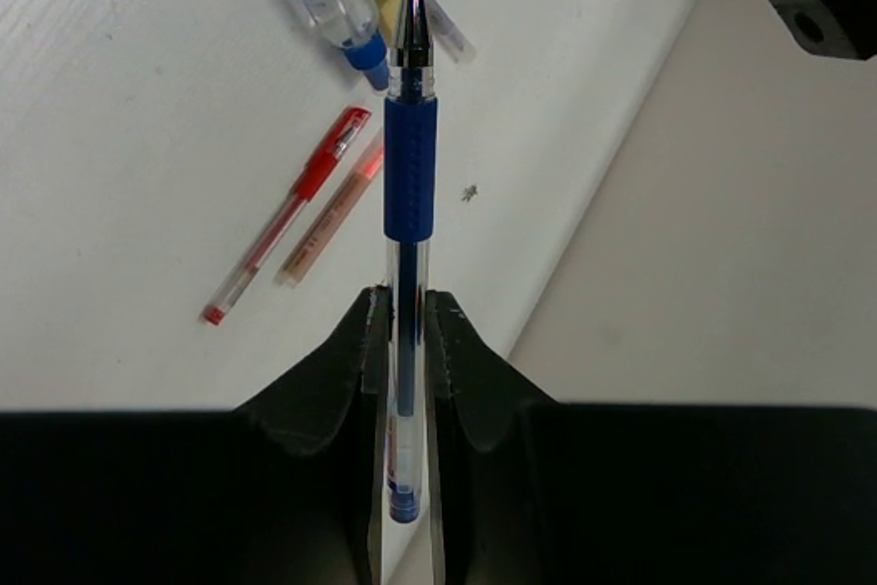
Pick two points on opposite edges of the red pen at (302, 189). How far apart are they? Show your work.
True size ≈ 14.5 cm
Endpoints: (210, 320), (361, 108)
Size in pixels = √((361 − 210)² + (320 − 108)²) = 260 px
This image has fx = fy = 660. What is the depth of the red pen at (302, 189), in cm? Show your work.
Distance = focal length × true size ÷ size in pixels = 660 × 14.5 ÷ 260 = 36.8 cm
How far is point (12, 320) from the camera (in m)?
0.262
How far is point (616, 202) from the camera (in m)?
0.765
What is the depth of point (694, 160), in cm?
74.8
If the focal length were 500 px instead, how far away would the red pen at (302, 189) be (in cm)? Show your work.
Distance = focal length × true size ÷ size in pixels = 500 × 14.5 ÷ 260 = 27.9 cm
